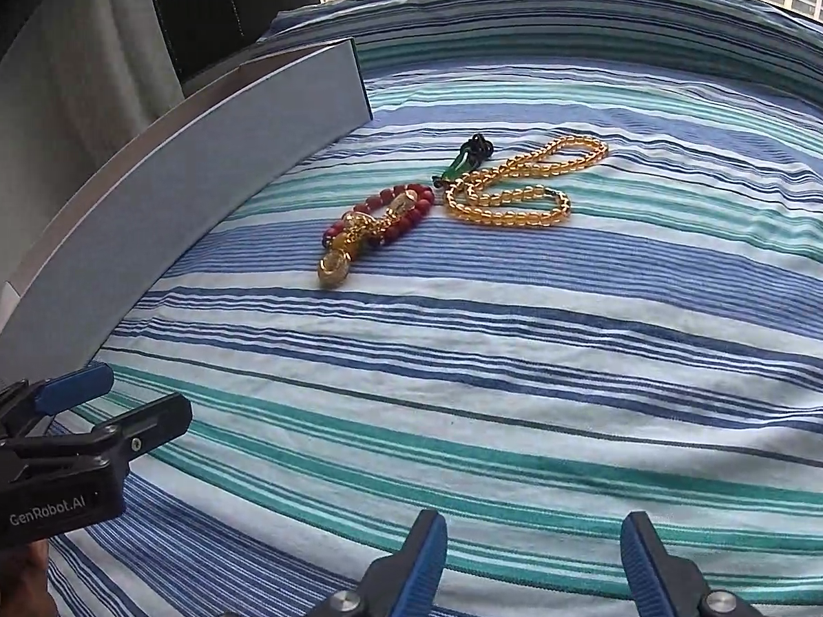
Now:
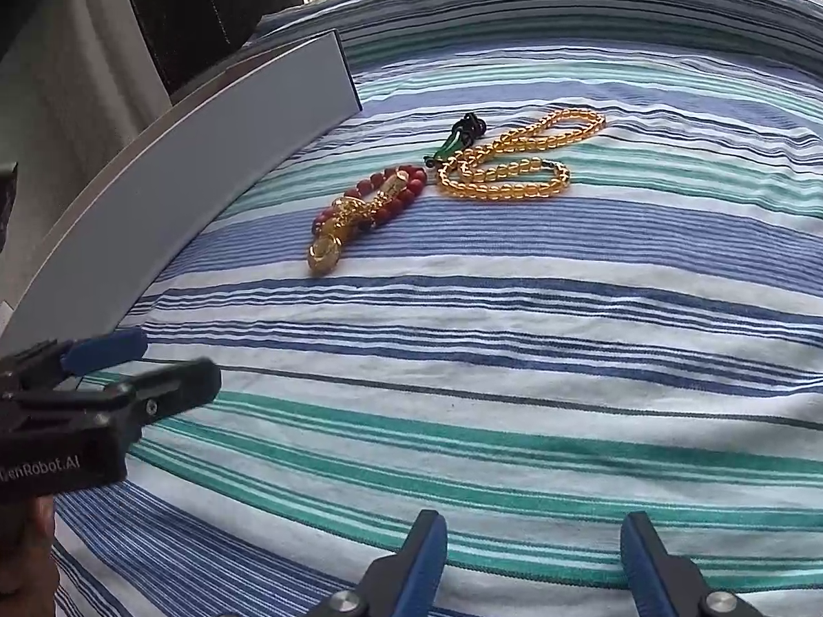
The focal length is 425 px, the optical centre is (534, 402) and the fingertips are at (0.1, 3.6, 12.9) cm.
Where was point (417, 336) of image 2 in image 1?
[420, 355]
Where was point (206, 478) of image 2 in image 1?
[214, 476]
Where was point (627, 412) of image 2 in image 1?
[610, 437]
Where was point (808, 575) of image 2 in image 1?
[768, 592]
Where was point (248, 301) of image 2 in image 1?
[258, 308]
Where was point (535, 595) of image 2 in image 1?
[521, 598]
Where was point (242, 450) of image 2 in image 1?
[250, 452]
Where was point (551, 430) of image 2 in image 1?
[540, 451]
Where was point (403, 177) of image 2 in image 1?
[411, 196]
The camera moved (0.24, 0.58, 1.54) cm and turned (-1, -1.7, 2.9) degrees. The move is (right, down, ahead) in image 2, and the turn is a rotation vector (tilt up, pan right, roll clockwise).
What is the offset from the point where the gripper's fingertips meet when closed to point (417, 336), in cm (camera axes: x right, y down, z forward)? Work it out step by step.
Same point in image 1: (420, 355)
Lens distortion: too large to triangulate
Estimated depth ≈ 16.9 cm
Right of the camera ≈ -4.8 cm
Down from the camera ≈ -2.7 cm
Offset = (right, down, depth) - fingertips = (-4.8, -2.7, 16.9) - (0.1, 3.6, 12.9) = (-4.9, -6.3, 4.0) cm
Would the fingertips close on that exact spot? no
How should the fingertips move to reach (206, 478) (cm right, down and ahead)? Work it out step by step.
Same point in image 1: (214, 476)
Lens distortion: too large to triangulate
Estimated depth ≈ 14.3 cm
Right of the camera ≈ -14.4 cm
Down from the camera ≈ 3.3 cm
Offset = (right, down, depth) - fingertips = (-14.4, 3.3, 14.3) - (0.1, 3.6, 12.9) = (-14.5, -0.3, 1.4) cm
Would the fingertips close on that exact spot? no
